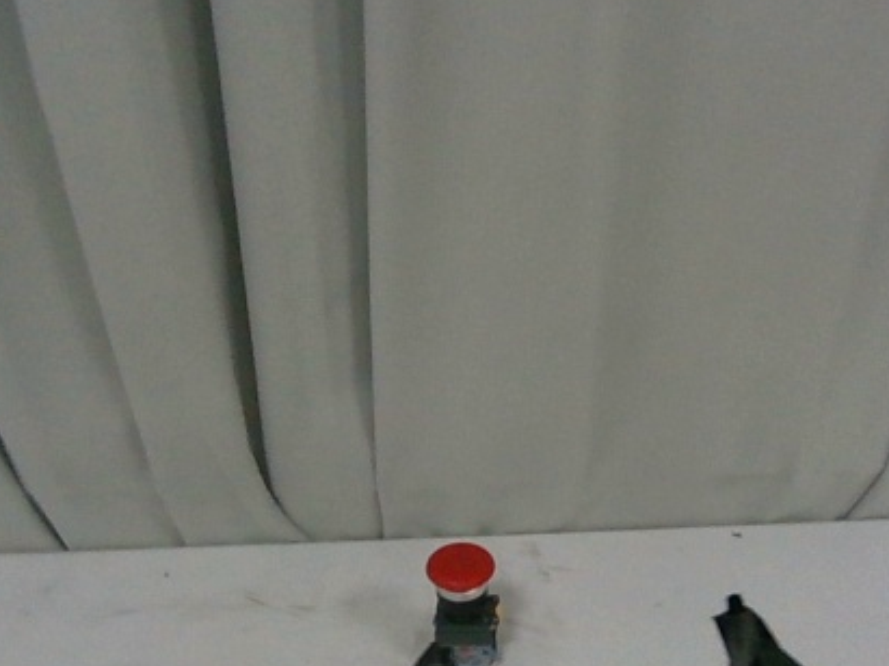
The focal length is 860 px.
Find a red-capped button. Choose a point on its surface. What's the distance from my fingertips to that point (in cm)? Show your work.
Where the fingertips would meet: at (557, 654), depth ≈ 10.0 cm
Red-capped button: at (461, 567), depth ≈ 47.6 cm
Forward = object depth - fingertip depth = 47.6 - 10.0 = 37.6 cm
Right of the fingertips ≈ -2.4 cm
Down from the fingertips ≈ 3.7 cm
Distance = sqrt(forward^2 + right^2 + down^2) = sqrt(37.6^2 + (-2.4)^2 + 3.7^2) = 37.9 cm
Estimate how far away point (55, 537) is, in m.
0.61
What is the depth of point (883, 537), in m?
0.61
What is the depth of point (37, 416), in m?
0.53
